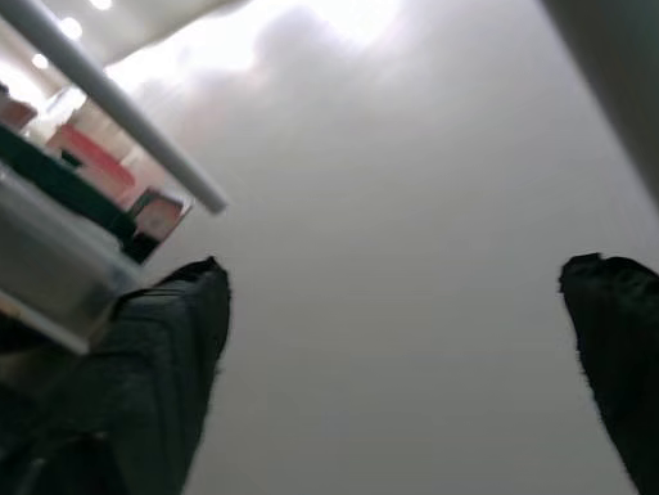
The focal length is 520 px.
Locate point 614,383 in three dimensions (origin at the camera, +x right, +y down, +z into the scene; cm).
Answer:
(4.7, 2.2, 8.4)

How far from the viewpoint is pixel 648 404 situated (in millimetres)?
75

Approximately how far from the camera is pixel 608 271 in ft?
0.291

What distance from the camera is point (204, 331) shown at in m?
0.092

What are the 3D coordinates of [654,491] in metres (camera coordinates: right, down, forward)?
(0.048, 0.036, 0.077)

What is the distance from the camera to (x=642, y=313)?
7.6 cm

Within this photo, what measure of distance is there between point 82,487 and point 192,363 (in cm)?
2.6

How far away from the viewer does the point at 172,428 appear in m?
0.076

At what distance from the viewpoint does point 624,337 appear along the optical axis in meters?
0.079

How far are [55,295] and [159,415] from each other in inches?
35.11

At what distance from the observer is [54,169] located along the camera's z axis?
86.4cm

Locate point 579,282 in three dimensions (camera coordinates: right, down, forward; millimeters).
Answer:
(45, 6, 92)

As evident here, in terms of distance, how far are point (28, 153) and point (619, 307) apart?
95.8 cm

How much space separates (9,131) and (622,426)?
3.227ft

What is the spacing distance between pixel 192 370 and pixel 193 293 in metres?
0.013

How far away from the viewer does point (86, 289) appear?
866 mm

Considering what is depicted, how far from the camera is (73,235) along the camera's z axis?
33.19 inches

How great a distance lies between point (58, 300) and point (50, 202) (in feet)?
0.520
